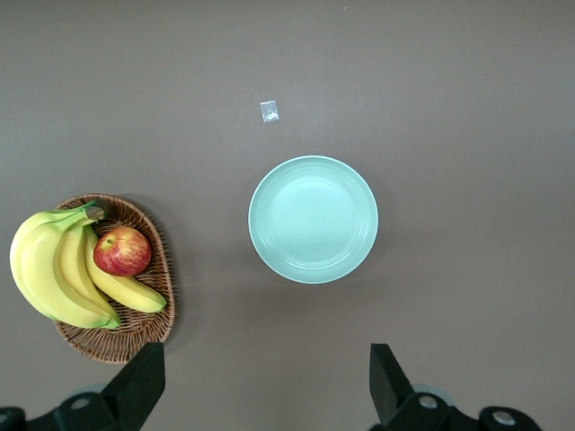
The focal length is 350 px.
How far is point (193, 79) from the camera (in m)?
0.53
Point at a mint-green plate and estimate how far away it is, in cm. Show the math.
Position in the image: (312, 217)
Endpoints: (248, 219), (377, 219)
Size in pixels = 377 - 248 = 129 px
Physical size ≈ 19.6 cm
Depth = focal length × physical size / size in pixels = 350 × 19.6 / 129 = 53.2 cm
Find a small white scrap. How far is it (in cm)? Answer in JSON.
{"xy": [270, 116], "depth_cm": 53.3}
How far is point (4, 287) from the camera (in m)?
0.59
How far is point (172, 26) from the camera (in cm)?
52.0
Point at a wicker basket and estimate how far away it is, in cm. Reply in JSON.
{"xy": [110, 346], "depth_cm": 57.7}
